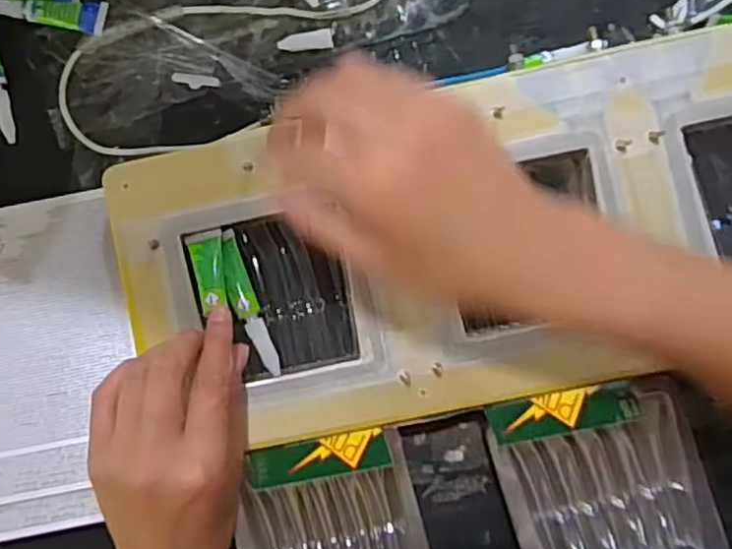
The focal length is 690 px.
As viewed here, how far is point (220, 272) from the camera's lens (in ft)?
1.191

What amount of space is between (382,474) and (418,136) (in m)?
0.211

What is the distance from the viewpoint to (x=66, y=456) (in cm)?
36.5

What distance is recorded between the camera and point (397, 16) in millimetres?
418

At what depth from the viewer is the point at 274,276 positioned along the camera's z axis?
1.247ft

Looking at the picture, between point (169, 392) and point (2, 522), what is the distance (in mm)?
152

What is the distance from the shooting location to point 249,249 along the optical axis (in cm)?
37.8

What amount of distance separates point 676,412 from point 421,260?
8.00 inches

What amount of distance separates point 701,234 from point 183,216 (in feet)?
0.891

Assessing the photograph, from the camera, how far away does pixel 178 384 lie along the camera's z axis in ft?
1.004

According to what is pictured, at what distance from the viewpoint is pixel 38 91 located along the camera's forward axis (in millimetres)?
391

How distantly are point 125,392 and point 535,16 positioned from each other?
1.044ft

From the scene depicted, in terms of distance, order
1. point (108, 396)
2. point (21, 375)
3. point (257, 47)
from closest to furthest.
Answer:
point (108, 396) < point (21, 375) < point (257, 47)

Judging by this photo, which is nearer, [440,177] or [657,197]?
[440,177]

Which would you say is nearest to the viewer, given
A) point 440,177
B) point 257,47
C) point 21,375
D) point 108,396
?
point 440,177

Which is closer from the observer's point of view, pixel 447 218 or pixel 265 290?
pixel 447 218

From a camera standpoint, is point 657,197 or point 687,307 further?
point 657,197

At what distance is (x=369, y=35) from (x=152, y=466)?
0.274 meters

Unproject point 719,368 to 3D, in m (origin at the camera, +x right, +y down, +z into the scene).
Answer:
(0.145, 0.039, 0.322)

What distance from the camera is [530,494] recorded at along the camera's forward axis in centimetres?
40.2

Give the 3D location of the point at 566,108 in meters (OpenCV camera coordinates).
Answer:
(0.102, -0.088, 0.390)

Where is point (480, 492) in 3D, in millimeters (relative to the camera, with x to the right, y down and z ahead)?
(62, 125, 416)

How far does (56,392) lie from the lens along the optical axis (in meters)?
0.368
